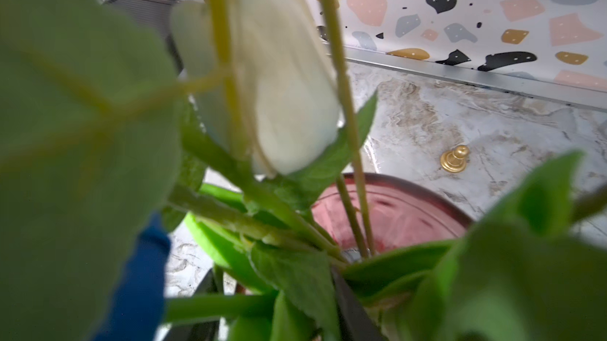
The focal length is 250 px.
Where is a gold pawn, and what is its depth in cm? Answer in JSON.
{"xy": [454, 158], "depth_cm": 28.9}
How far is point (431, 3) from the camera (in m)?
0.307
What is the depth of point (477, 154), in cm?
28.4
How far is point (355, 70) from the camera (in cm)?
38.0
